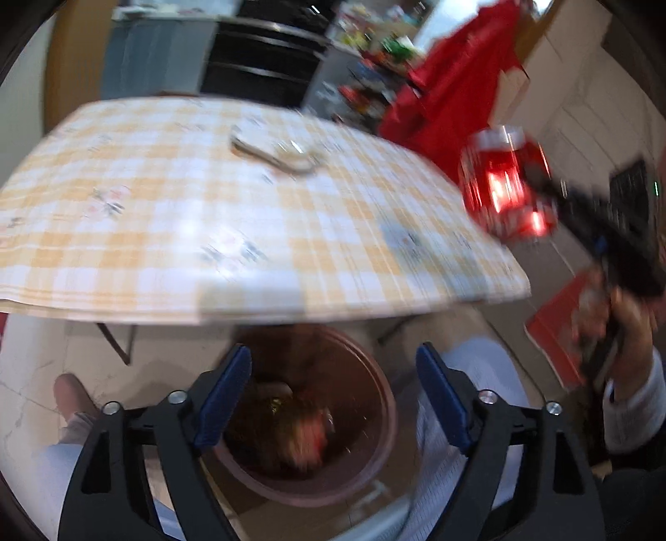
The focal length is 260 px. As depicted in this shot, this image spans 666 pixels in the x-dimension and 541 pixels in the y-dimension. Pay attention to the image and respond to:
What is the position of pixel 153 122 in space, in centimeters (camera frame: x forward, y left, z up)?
(33.9, 34.4, 29.9)

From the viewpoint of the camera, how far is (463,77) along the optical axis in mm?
571

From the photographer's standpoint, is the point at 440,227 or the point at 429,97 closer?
the point at 440,227

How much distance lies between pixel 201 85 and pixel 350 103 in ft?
4.056

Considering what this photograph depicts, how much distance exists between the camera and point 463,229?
55.0 centimetres

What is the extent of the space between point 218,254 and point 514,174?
0.939 ft

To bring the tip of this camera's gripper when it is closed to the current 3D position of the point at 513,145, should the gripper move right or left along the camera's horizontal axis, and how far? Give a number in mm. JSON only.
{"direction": "right", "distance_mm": 153}

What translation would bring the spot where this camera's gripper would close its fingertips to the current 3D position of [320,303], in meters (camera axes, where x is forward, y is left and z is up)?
(0.125, 0.011, 0.008)

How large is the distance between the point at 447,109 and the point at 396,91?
856mm

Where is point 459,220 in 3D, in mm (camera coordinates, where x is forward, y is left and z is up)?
(575, -322, 141)

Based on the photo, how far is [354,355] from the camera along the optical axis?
377mm

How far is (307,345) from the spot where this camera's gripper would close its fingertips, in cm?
29.1

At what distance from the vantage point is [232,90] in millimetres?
1546

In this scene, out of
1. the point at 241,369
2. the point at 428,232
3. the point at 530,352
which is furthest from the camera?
the point at 530,352

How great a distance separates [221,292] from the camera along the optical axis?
0.217 metres

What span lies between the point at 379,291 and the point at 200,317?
198 millimetres

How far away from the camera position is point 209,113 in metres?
0.429

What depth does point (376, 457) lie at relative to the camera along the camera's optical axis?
0.925ft

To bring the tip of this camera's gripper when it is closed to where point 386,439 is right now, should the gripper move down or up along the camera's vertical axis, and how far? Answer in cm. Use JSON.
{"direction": "down", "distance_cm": 19.0}

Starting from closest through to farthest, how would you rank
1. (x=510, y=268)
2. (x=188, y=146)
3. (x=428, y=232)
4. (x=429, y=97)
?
(x=188, y=146), (x=428, y=232), (x=510, y=268), (x=429, y=97)

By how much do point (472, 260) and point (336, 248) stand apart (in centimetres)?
32.4

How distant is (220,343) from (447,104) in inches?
40.88

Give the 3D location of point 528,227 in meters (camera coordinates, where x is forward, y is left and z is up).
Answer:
(0.160, -0.161, 0.040)

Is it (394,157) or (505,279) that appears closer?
(505,279)

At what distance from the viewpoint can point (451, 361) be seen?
344 mm

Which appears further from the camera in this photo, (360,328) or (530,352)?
(530,352)

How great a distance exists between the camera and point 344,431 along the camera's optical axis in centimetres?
39.5
